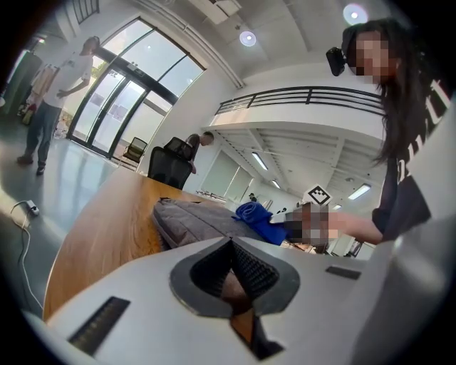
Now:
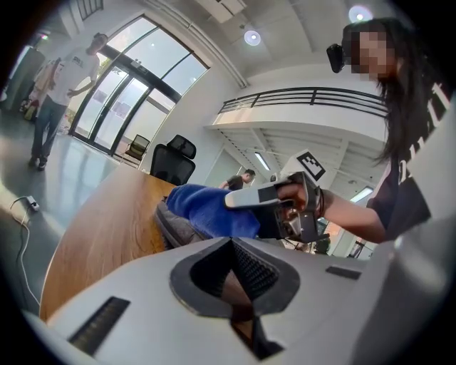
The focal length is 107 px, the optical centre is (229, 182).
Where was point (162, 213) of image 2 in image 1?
[158, 213]
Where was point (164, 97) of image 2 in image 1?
[161, 99]
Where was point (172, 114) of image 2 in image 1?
[169, 116]
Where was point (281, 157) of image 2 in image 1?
[278, 156]
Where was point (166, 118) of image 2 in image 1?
[163, 120]
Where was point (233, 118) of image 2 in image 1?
[229, 119]
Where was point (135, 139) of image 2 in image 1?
[133, 142]
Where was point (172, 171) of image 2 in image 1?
[169, 173]
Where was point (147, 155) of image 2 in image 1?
[145, 158]
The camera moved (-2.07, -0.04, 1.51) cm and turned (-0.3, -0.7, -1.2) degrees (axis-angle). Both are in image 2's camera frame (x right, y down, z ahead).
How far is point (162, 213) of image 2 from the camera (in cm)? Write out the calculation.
In image 1: (158, 213)
Lens distortion: too large to triangulate
Depth by eye: about 24.9 cm
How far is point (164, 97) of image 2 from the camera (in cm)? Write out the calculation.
In image 1: (161, 99)
Lens distortion: too large to triangulate
Depth by eye: about 260.1 cm
